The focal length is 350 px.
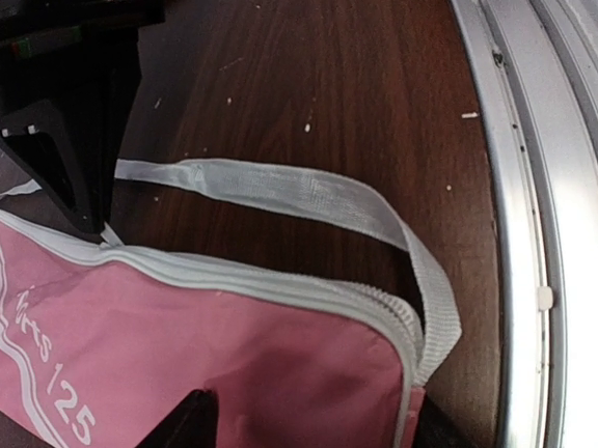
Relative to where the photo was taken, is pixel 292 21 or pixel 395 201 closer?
pixel 395 201

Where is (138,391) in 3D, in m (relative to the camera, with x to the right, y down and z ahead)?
(-0.064, 0.066, 0.118)

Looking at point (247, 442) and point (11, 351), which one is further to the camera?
point (11, 351)

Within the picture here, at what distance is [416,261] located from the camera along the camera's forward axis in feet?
0.328

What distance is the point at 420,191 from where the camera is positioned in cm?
11.8

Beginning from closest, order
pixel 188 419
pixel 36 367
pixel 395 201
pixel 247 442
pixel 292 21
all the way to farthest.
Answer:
pixel 188 419
pixel 247 442
pixel 395 201
pixel 36 367
pixel 292 21

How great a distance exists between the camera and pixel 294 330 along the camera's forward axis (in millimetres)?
106

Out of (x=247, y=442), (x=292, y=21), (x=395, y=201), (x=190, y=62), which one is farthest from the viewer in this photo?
(x=190, y=62)

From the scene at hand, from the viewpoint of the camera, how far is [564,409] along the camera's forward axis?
2.86 inches

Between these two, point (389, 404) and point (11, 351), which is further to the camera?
point (11, 351)

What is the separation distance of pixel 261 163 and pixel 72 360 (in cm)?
13.3

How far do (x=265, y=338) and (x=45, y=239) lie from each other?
0.185 metres

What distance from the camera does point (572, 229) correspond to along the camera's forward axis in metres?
0.090

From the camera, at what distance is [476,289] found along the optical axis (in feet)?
0.323

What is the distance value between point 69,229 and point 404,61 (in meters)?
0.225

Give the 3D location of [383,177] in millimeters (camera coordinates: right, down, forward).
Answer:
(31, -17, 125)

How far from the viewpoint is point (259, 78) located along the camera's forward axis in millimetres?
174

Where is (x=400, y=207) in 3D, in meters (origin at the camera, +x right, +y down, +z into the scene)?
(0.035, -0.006, 0.118)

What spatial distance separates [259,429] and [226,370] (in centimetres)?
2.3

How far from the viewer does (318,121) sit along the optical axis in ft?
0.482

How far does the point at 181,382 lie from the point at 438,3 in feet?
0.687

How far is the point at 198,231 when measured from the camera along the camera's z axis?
15.1 centimetres

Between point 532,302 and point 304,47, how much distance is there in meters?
0.159
